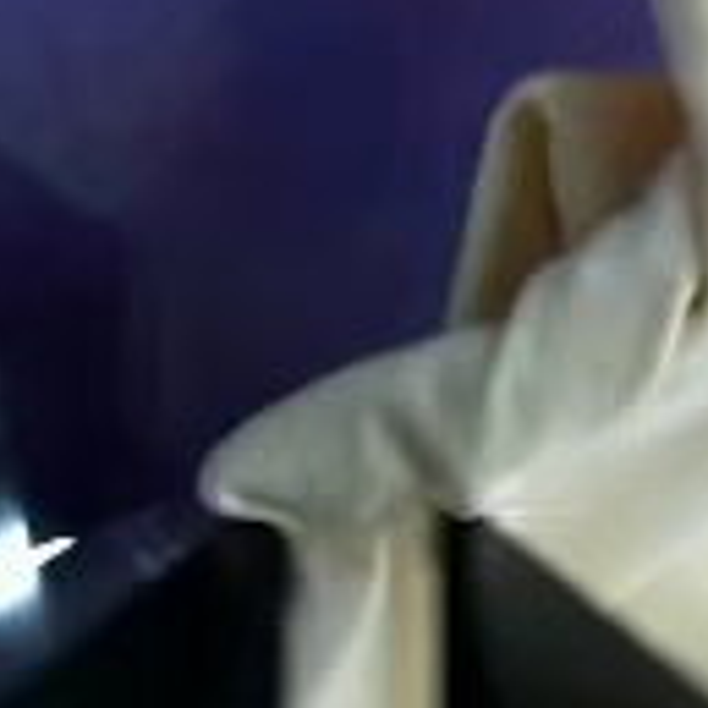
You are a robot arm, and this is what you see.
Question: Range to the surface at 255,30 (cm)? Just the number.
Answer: 16.7

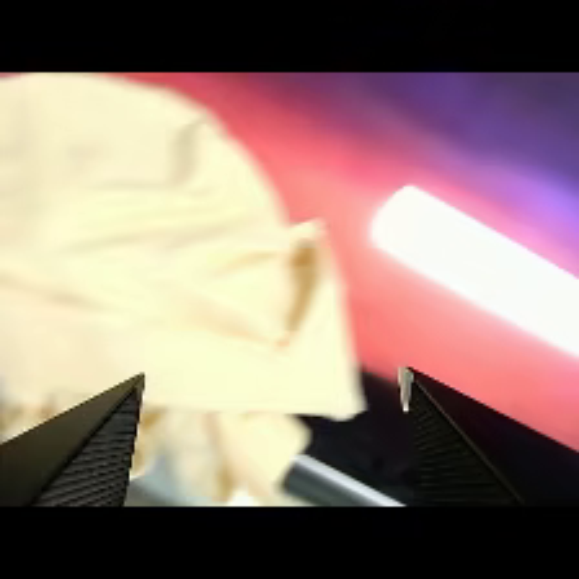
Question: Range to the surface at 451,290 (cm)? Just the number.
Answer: 41.5

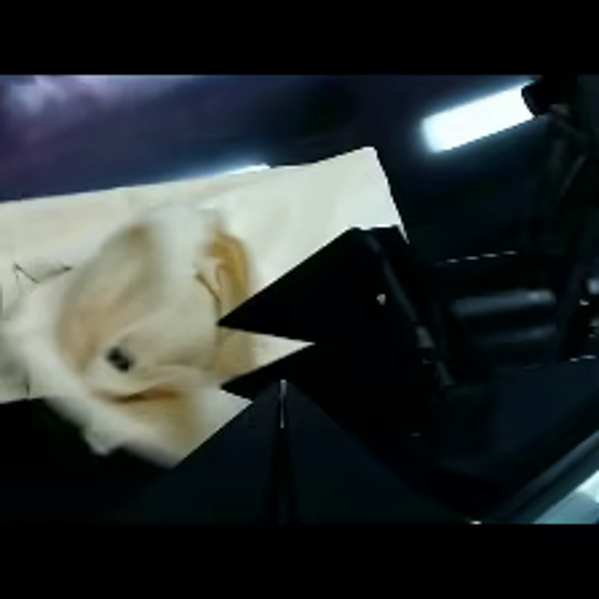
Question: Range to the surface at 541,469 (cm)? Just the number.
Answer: 64.2

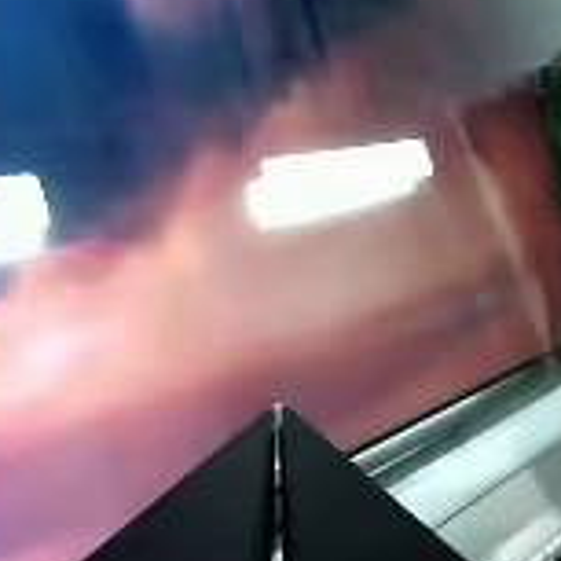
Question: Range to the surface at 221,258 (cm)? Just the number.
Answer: 52.1

